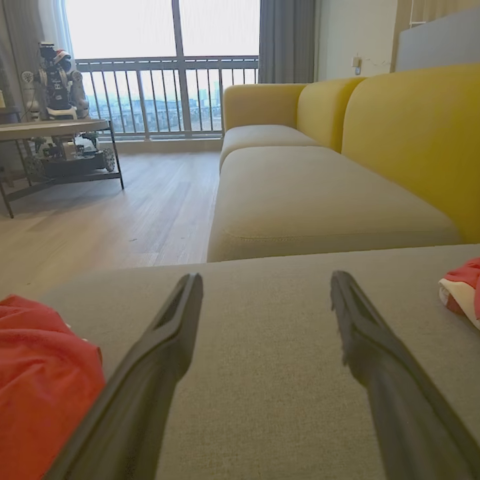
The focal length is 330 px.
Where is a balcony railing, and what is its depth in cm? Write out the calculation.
Position in the image: (155, 92)
Opposite edges: (167, 56), (169, 137)
Apparent span = √((169 - 167)² + (137 - 56)²) = 81 px
Real span ≈ 74.5 cm
Depth = focal length × real span / apparent span = 330 × 74.5 / 81 = 303.5 cm
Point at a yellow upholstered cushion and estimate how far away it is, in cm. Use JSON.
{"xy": [256, 104], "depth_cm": 242.9}
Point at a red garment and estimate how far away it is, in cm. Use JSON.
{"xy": [5, 395], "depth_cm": 21.9}
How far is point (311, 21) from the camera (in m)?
2.90
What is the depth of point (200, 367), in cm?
29.3
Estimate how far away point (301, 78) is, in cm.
306.1
